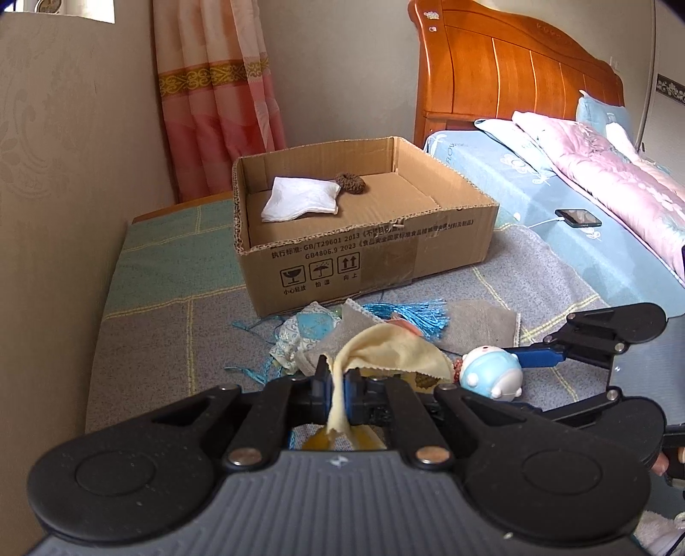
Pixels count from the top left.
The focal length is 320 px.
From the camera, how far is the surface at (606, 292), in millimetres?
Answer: 521 millimetres
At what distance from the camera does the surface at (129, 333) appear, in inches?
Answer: 10.5 inches
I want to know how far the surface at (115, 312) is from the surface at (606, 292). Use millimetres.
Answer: 870 millimetres
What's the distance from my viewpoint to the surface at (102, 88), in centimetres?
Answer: 31.3 centimetres
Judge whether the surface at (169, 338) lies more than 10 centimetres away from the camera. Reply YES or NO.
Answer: YES
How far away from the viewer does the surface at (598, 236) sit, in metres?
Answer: 0.593 metres
